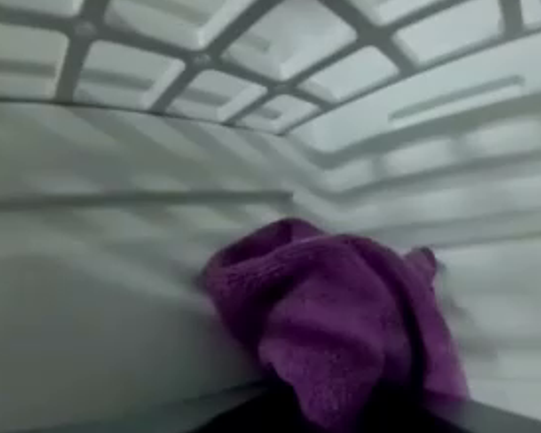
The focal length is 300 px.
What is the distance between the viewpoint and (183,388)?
0.297 feet

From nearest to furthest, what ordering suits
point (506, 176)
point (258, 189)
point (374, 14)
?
1. point (374, 14)
2. point (506, 176)
3. point (258, 189)

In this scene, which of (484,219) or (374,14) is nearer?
(374,14)

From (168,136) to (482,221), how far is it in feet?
0.390

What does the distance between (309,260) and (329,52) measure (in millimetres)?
63

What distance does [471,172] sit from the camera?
98mm

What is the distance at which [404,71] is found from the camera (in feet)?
0.288

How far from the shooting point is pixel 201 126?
0.364ft

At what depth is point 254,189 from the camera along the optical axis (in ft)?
0.409

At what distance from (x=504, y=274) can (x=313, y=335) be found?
0.250 feet

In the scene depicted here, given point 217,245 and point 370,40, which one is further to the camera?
point 217,245

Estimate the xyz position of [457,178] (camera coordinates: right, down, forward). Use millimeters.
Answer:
(72, -16, 102)

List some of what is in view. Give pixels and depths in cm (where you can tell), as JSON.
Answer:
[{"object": "white back wall", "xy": [30, 272]}, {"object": "purple cloth", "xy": [335, 309], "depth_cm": 8.7}]

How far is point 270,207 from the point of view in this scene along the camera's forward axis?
12.9cm

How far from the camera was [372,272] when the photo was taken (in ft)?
0.296

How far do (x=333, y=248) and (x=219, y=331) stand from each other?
5.9 centimetres

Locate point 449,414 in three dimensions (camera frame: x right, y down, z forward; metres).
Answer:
(0.046, 0.053, 0.060)

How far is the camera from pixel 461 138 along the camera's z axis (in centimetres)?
9.9
